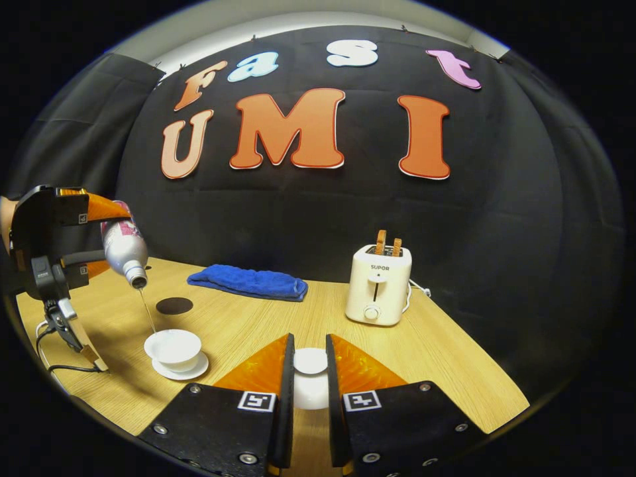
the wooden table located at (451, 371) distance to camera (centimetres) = 21
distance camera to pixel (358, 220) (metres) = 0.56
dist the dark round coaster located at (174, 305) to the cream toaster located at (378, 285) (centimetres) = 46
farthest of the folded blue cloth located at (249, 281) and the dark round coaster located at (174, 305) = folded blue cloth
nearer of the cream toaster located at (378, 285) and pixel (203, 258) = cream toaster located at (378, 285)
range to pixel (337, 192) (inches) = 22
